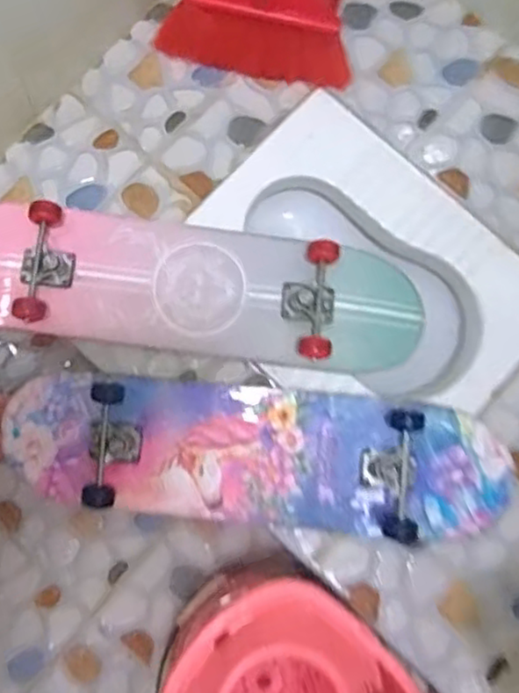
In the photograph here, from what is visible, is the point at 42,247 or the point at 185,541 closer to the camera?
the point at 42,247

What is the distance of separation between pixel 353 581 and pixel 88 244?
2.106ft

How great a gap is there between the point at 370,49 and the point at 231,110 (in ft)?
0.897

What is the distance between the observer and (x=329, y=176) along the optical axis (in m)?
1.122

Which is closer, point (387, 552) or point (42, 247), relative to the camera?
point (42, 247)

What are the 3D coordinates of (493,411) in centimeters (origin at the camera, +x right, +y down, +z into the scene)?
(35.1, 9.3, 111.4)

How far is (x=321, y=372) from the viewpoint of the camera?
1098 mm

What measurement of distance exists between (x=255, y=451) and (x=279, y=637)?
0.849 ft

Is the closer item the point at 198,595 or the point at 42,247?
the point at 42,247

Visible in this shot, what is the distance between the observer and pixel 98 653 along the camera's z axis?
1133 millimetres

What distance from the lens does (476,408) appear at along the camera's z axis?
111.1 centimetres

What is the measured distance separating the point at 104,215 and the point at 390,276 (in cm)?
46.0

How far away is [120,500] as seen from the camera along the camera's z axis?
102.2 cm

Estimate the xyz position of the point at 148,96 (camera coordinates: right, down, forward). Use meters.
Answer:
(-0.186, -0.421, 1.109)

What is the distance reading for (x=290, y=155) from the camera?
1.114 meters

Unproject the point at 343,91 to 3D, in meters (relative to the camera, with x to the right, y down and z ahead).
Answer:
(0.137, -0.425, 1.132)

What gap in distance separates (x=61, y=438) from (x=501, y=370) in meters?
0.689

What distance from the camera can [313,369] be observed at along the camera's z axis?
107.2 cm

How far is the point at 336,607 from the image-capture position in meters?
0.919

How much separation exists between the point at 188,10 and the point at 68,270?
0.447 meters

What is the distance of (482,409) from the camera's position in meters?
1.111
